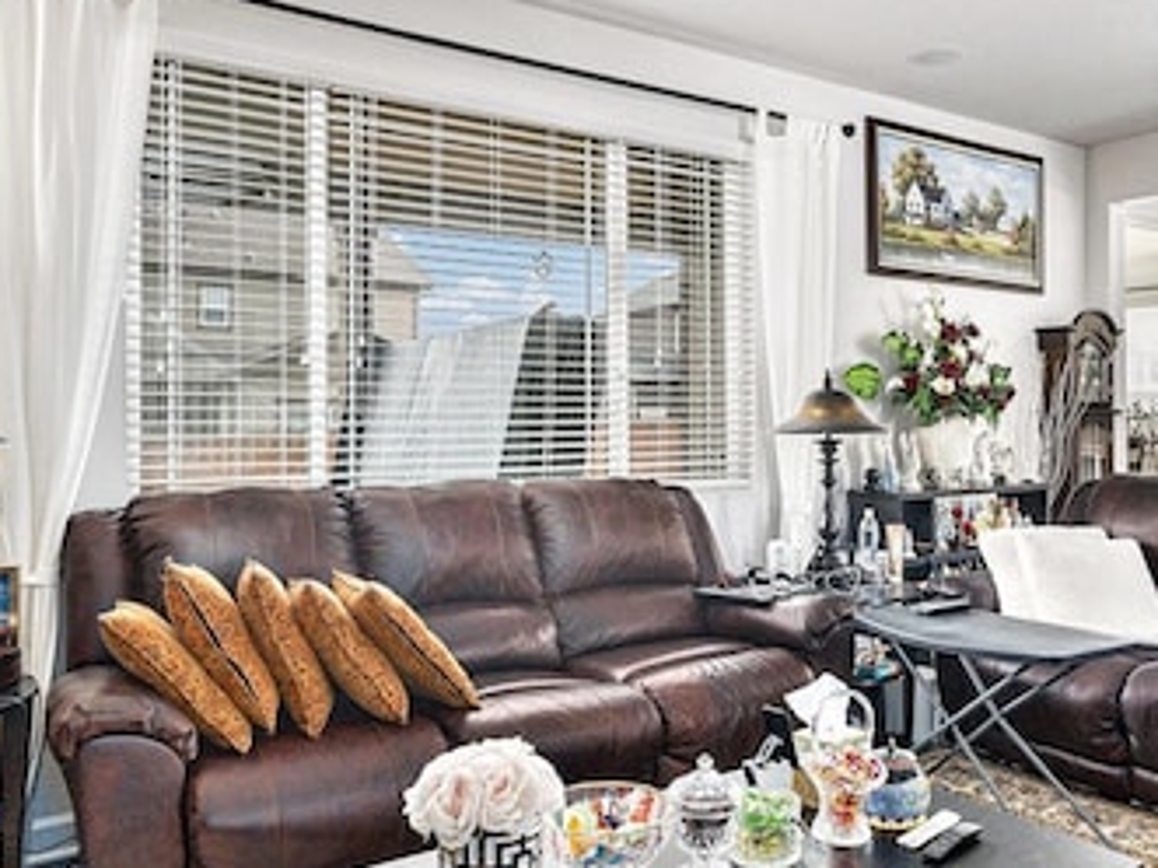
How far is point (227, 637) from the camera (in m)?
2.500
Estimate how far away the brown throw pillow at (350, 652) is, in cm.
262.7
